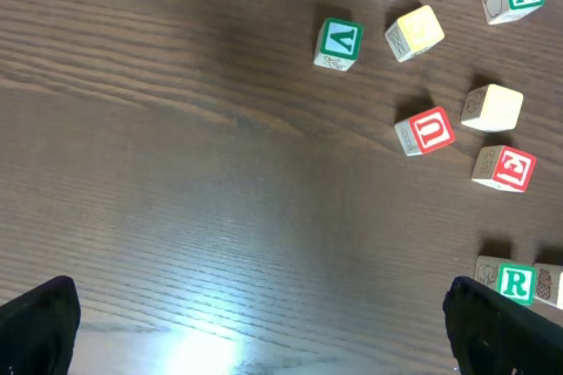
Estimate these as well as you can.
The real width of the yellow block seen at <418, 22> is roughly 3 cm.
